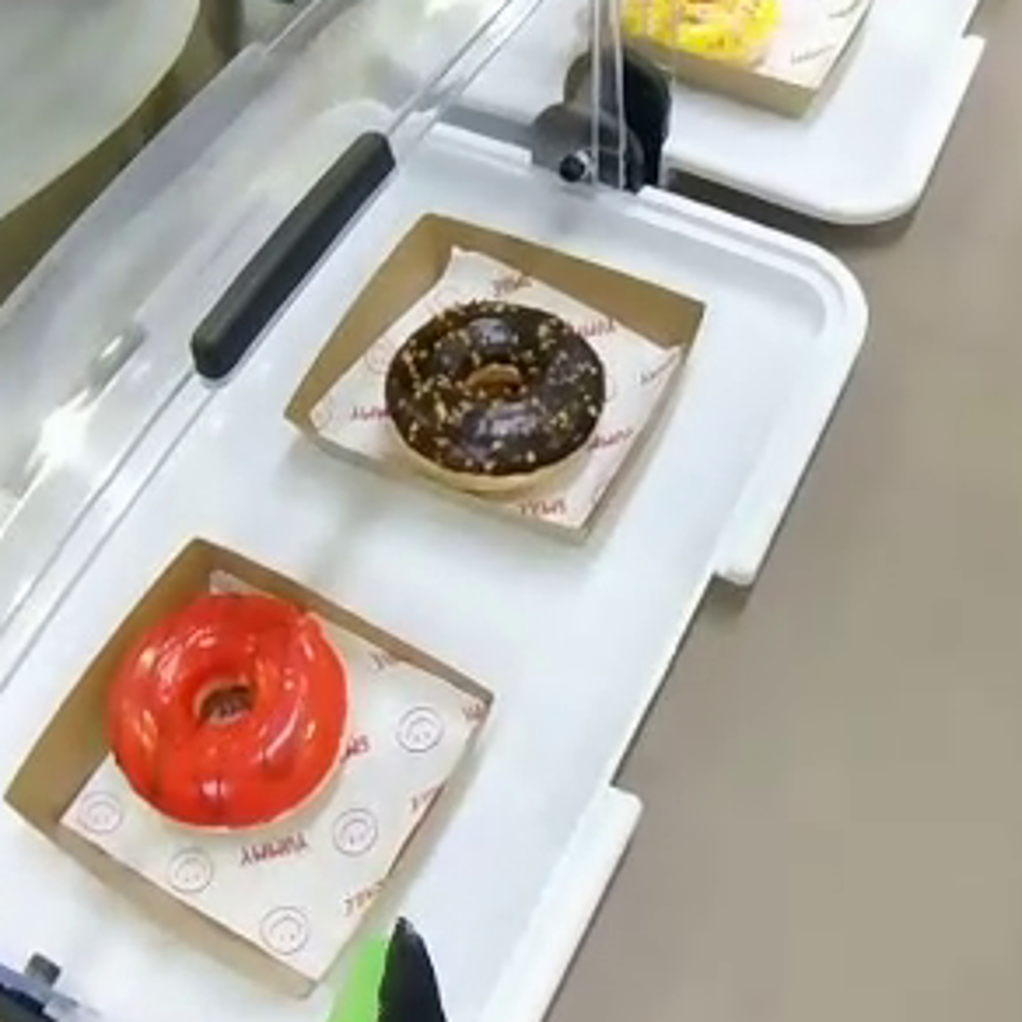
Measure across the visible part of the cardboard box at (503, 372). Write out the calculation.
Physical size ≈ 14.9 cm
Opposite edges: (349, 314), (657, 430)
Apparent size = √((657 - 349)² + (430 - 314)²) = 329 px
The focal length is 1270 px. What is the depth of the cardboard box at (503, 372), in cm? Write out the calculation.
Distance = focal length × physical size / apparent size = 1270 × 14.9 / 329 = 57.5 cm
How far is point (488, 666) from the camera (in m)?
0.492
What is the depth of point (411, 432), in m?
0.512
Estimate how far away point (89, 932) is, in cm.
42.4
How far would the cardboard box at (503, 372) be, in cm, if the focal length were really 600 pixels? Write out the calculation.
Distance = focal length × physical size / apparent size = 600 × 14.9 / 329 = 27.2 cm
